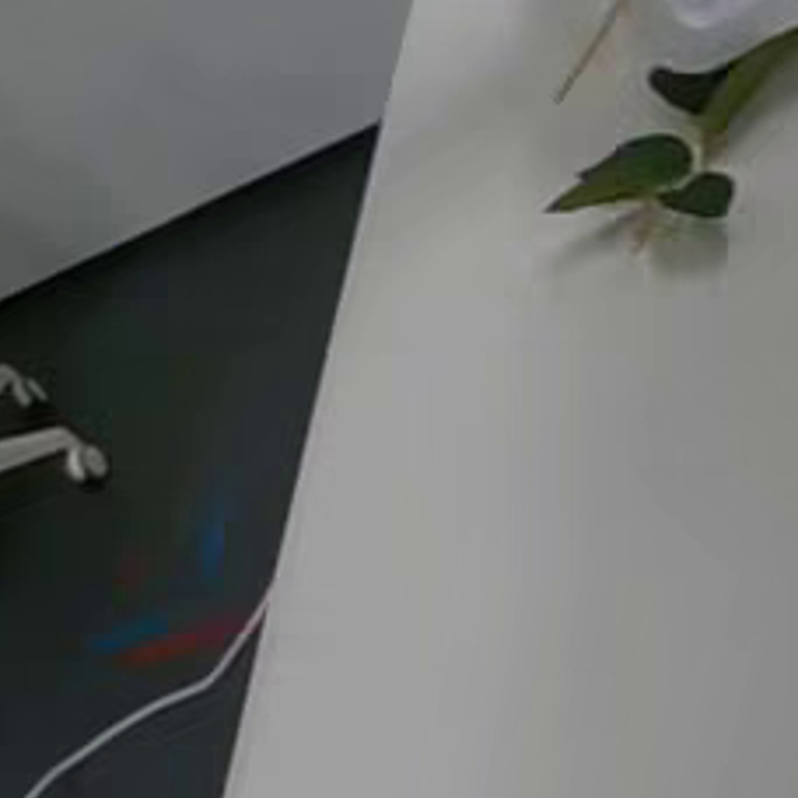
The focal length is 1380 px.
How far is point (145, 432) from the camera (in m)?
2.309
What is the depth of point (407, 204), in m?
0.667
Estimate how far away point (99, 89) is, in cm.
255.1
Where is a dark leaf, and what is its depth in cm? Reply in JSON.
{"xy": [638, 169], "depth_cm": 56.2}
